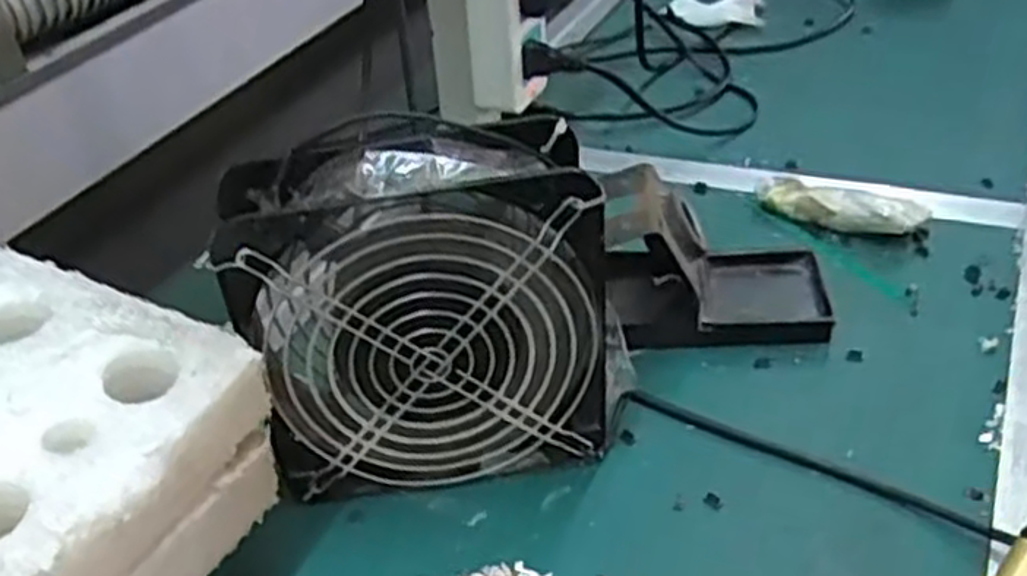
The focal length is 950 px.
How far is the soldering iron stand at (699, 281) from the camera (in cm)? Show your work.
Opposite edges: (606, 280), (823, 280)
Physical span ≈ 11.4 cm
Span in pixels = 823 - 606 = 217 px
Distance from the camera = focal length * physical span / span in pixels = 950 * 11.4 / 217 = 49.9 cm
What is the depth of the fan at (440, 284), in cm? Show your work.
Opposite edges: (205, 267), (606, 267)
Physical span ≈ 17.3 cm
Span in pixels = 606 - 205 = 401 px
Distance from the camera = focal length * physical span / span in pixels = 950 * 17.3 / 401 = 41.0 cm
